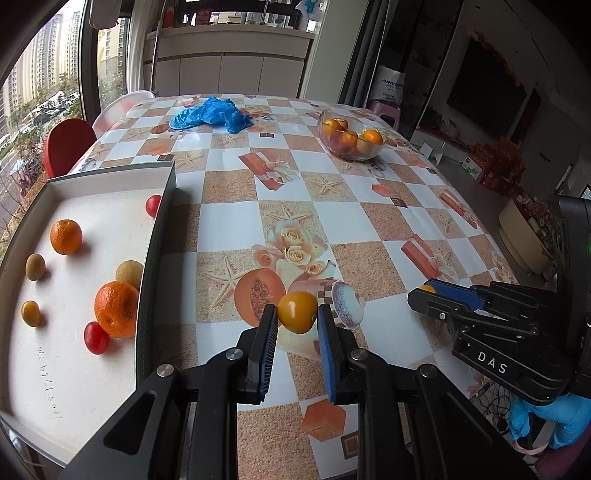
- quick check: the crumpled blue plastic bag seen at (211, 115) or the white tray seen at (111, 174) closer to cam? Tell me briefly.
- Pretty sure it's the white tray.
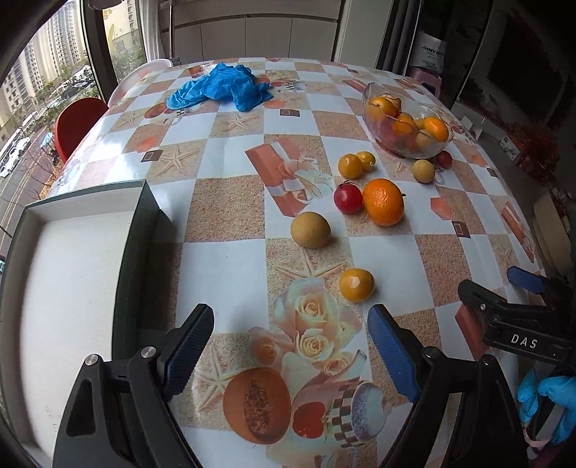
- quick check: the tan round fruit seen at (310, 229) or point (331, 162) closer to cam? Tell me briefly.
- Pretty sure it's the tan round fruit seen at (310, 229).
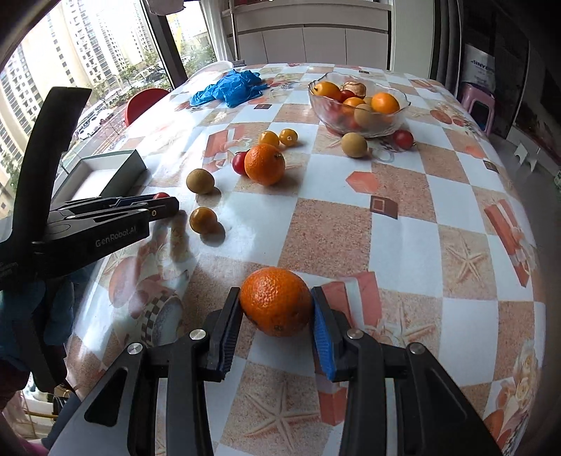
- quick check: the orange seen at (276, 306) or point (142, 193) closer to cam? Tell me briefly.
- Pretty sure it's the orange seen at (276, 306).
